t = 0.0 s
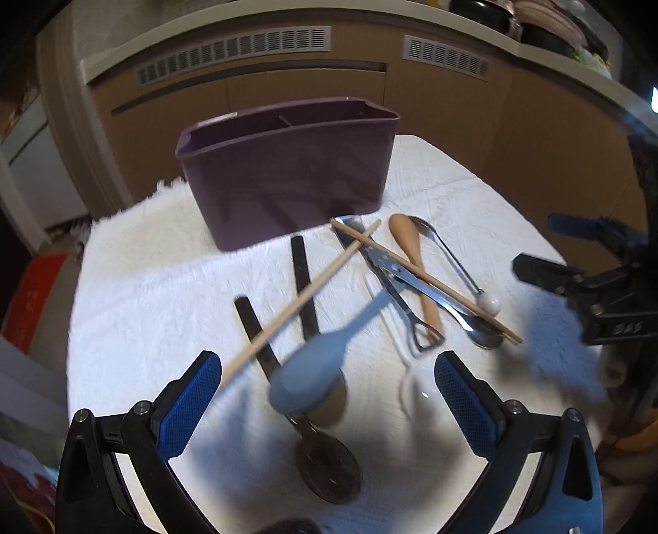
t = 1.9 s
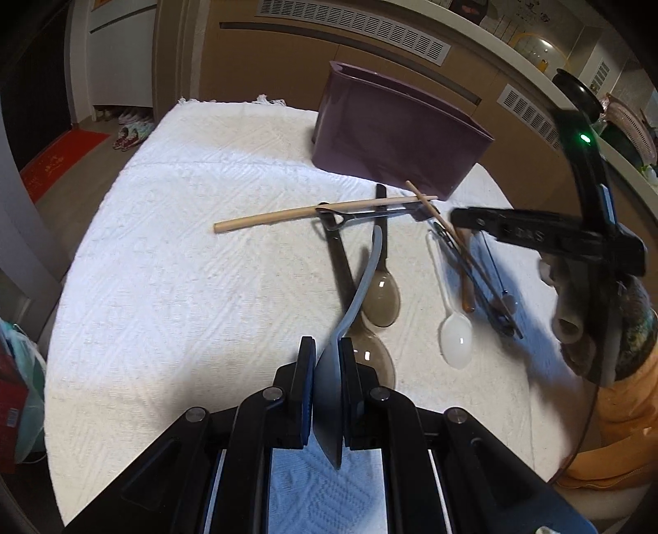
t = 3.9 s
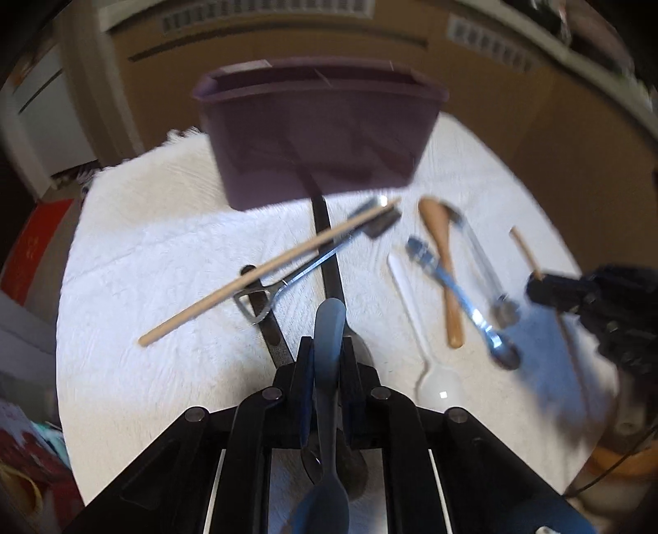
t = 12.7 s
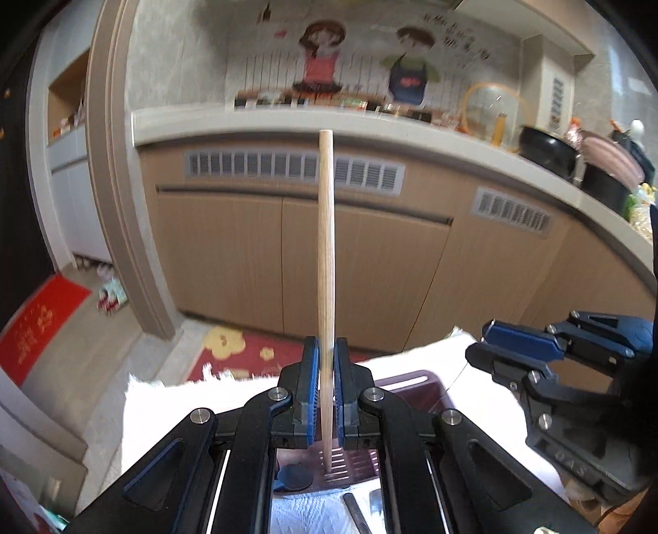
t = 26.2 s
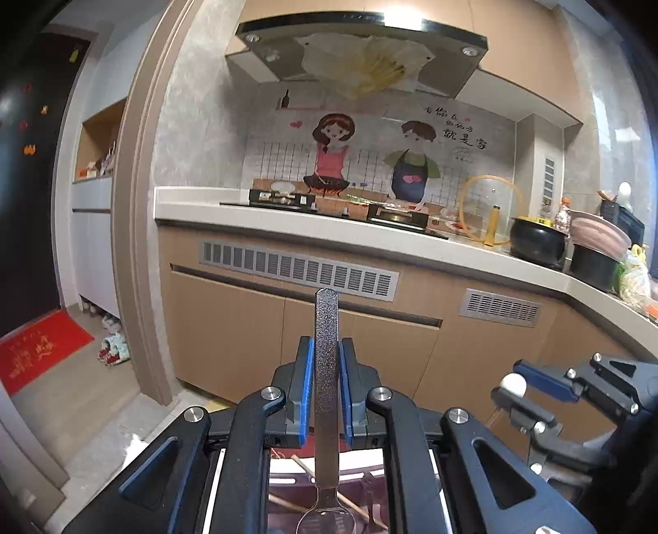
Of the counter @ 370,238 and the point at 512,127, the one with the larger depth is the point at 512,127.
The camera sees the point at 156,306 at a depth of 79.0 cm.
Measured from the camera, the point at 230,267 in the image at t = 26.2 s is 71.9 cm away.
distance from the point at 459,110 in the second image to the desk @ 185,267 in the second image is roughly 35.6 cm
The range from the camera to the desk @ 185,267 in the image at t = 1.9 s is 15.3 cm.
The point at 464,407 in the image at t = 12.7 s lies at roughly 30.6 cm from the camera.
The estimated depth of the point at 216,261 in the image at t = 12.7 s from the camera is 77.9 cm.
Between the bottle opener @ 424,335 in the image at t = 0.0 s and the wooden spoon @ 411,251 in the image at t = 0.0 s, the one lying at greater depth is the wooden spoon.
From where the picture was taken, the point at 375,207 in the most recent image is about 80.1 cm away.
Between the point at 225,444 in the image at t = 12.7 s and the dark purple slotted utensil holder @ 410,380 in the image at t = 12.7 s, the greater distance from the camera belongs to the dark purple slotted utensil holder @ 410,380 in the image at t = 12.7 s.
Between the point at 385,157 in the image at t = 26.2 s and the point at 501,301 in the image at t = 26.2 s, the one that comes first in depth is the point at 501,301 in the image at t = 26.2 s.
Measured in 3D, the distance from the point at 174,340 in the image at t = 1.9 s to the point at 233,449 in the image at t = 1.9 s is 10.3 cm.
